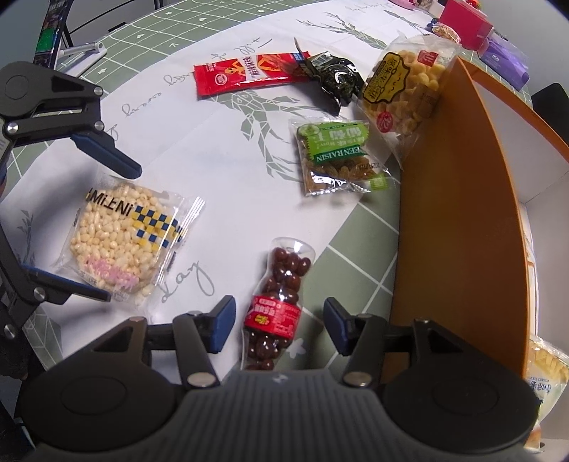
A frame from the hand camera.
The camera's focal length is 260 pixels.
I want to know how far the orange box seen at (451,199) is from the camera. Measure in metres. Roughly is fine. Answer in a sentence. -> The orange box seen at (451,199) lies at roughly 0.13 m from the camera.
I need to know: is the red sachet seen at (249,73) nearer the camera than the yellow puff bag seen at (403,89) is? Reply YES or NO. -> NO
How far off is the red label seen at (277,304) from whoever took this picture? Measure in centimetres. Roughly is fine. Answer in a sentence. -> From the lens, the red label seen at (277,304) is about 14 cm away.
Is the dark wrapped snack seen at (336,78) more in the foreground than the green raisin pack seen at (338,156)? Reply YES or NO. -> NO
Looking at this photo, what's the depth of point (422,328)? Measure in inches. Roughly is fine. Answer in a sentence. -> Seen from the camera, point (422,328) lies at a depth of 3 in.
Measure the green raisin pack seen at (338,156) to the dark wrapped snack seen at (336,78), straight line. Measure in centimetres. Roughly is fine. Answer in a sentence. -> A string stretched from the green raisin pack seen at (338,156) to the dark wrapped snack seen at (336,78) would measure 11 cm.
